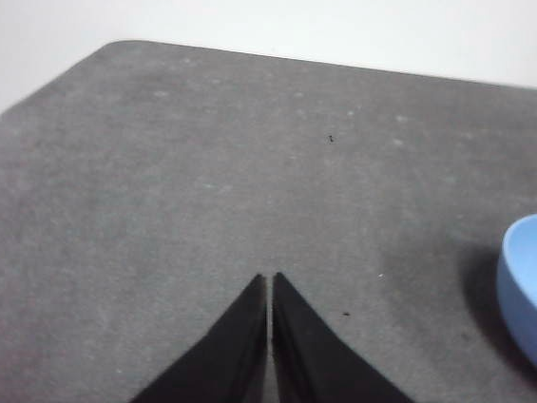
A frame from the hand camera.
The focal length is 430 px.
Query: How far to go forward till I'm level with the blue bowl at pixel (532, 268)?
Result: Depth-wise, along the approach, the blue bowl at pixel (532, 268) lies in front of the fingers by 5.7 inches.
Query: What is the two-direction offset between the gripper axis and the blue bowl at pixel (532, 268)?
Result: In the end effector's frame, pointing the fingers straight at the blue bowl at pixel (532, 268) calls for a shift of 6.8 inches right and 3.3 inches down.
